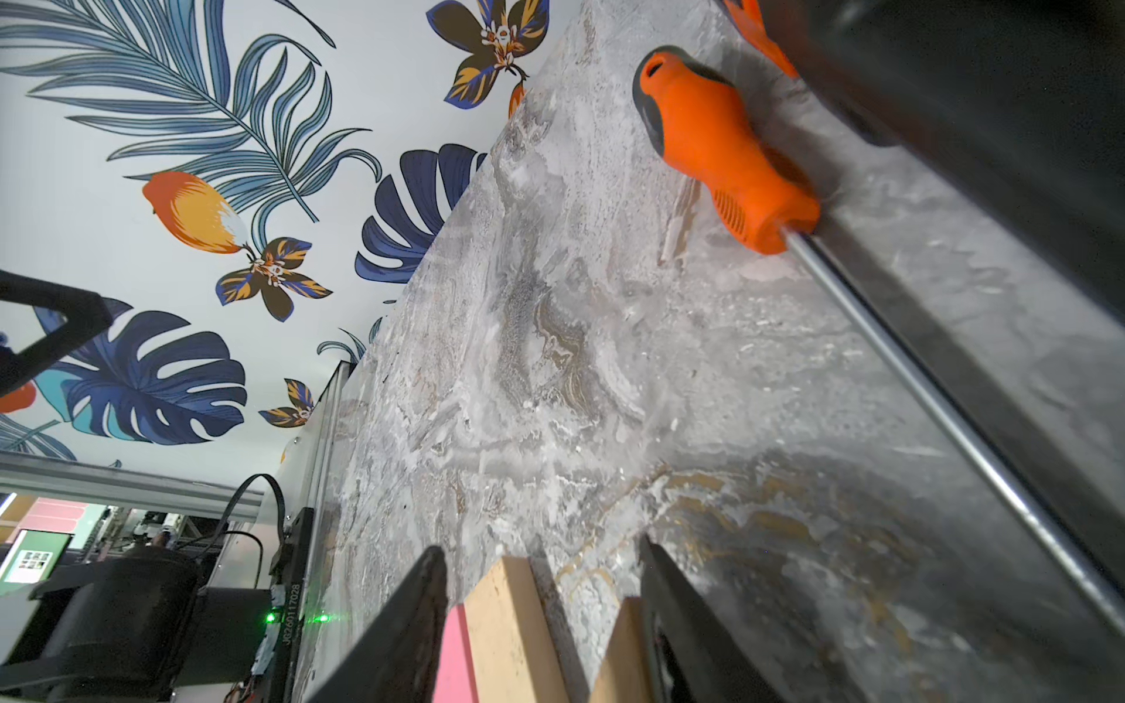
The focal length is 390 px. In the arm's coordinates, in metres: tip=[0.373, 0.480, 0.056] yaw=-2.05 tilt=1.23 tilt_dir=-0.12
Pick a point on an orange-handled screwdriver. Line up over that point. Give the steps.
Orange-handled screwdriver: pixel (689, 103)
Spot straight below the gripper: (646, 583)
Offset right in the picture ≈ 0.063 m
Offset up in the picture ≈ 0.130 m
Picture right, in the arm's axes = (cos(yaw), sin(yaw)) = (cos(-2.05), sin(-2.05)) = (-0.461, -0.887)
Picture up, in the arm's axes = (-sin(yaw), cos(yaw)) = (0.887, -0.461)
Move = offset right × picture right + offset up × picture up = 0.063 × (-0.461, -0.887) + 0.130 × (0.887, -0.461) = (0.086, -0.116) m
New position = tip + move = (0.373, 0.480) + (0.086, -0.116) = (0.459, 0.364) m
Length of the move = √(0.086² + (-0.116)²) = 0.144 m
Lined up before the move (within 0.02 m)? 0.144 ≥ 0.02, so no
